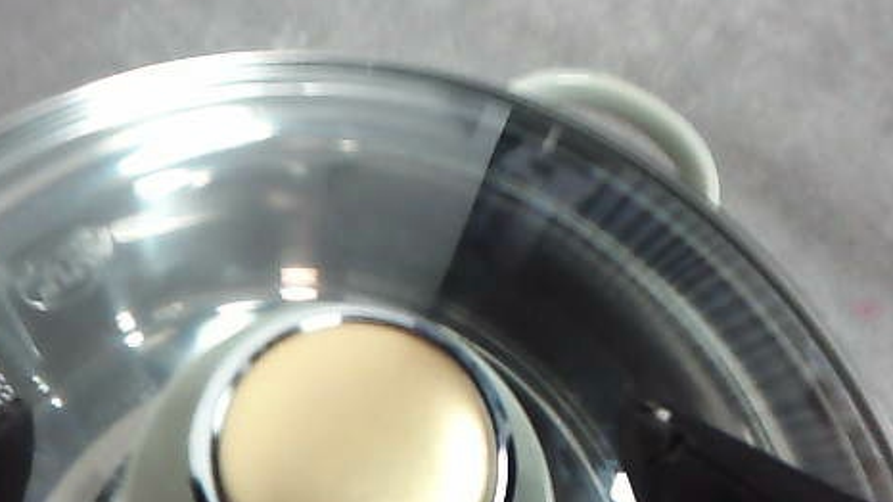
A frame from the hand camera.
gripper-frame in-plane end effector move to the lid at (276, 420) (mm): left: 7, up: 3
